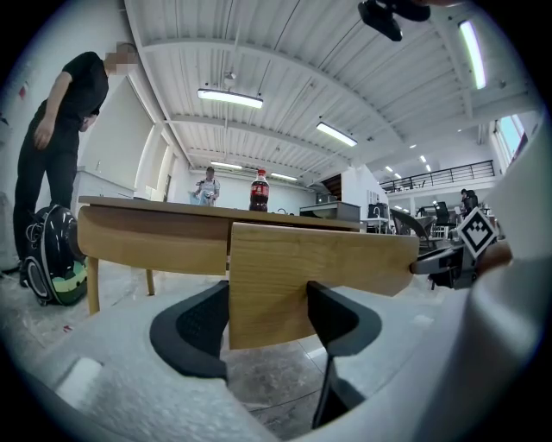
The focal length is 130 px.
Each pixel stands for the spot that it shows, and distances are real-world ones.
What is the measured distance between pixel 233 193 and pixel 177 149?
2.864 metres

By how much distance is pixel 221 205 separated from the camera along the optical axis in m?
5.524

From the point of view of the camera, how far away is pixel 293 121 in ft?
8.984

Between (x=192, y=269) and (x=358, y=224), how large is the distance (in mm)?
426

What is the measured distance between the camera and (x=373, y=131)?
2.411 metres

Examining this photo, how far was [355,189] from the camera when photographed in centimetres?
403.7

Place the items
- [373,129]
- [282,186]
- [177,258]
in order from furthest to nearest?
[282,186], [373,129], [177,258]

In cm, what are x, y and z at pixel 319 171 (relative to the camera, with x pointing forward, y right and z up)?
(554.8, 211.5, 218.5)

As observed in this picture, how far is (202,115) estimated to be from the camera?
250.3 cm

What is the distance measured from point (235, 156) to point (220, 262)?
522.2 cm

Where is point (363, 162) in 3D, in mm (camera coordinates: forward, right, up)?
(3615, 3002, 1879)

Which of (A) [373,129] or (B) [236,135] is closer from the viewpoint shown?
(A) [373,129]

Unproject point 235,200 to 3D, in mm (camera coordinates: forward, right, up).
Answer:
(5684, -1672, 832)

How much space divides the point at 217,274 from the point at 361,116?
3691 mm

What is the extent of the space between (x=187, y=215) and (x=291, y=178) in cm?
595.6

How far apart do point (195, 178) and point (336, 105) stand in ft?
18.931

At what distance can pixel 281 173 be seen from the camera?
18.236ft

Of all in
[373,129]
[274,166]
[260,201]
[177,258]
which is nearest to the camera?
[177,258]

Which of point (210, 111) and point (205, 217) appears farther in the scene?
point (210, 111)

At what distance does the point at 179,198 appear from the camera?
4470mm

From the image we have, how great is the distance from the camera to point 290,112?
2.458 meters

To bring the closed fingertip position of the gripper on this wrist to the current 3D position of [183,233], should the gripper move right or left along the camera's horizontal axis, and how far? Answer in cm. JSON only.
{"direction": "left", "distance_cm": 17.8}

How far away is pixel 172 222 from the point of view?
209 millimetres

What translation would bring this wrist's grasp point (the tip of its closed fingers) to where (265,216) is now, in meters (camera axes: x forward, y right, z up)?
(0.134, -0.023, 0.059)

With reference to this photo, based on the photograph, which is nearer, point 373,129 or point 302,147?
point 373,129

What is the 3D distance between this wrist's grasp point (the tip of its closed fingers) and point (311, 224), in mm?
189
